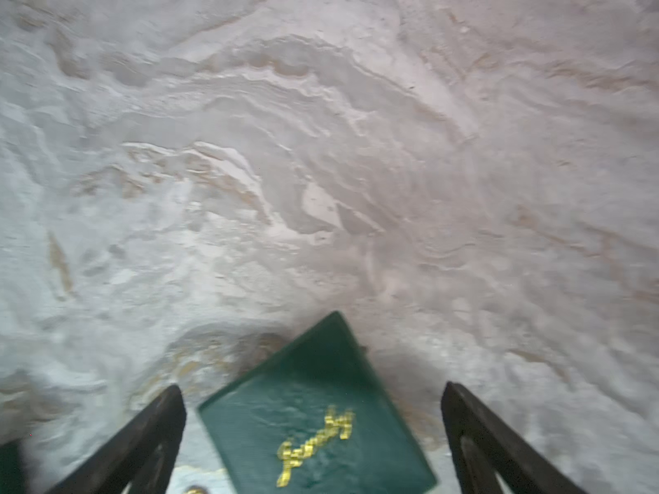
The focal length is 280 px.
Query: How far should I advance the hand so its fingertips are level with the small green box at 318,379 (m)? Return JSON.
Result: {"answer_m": 0.03}
